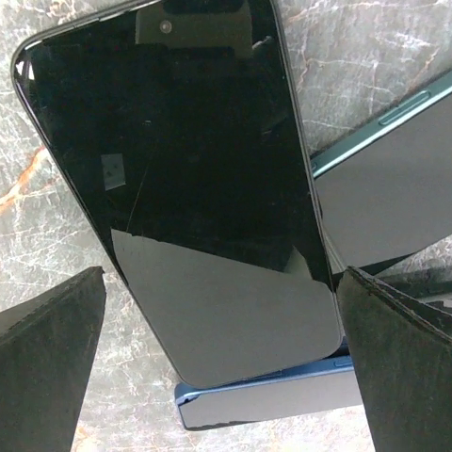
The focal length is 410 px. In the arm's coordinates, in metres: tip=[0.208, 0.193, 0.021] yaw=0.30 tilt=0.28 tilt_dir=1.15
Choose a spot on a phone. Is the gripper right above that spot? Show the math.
Phone: pixel (153, 82)
Where the gripper would land: (219, 270)
Offset right in the image ≈ -0.016 m
Offset up in the image ≈ 0.069 m
Image right, in the arm's axes = (cos(yaw), sin(yaw)) = (cos(0.30), sin(0.30)) = (0.955, 0.296)
Image up, in the arm's axes = (-sin(yaw), cos(yaw)) = (-0.296, 0.955)
Move = offset right · image right + offset up · image up = -0.016 · (0.955, 0.296) + 0.069 · (-0.296, 0.955) = (-0.036, 0.061) m
New position = tip + move = (0.208, 0.193) + (-0.036, 0.061) = (0.172, 0.254) m
Distance to move = √((-0.036)² + 0.061²) = 0.071 m
Lined up (within 0.02 m)? 0.071 ≥ 0.02, so no
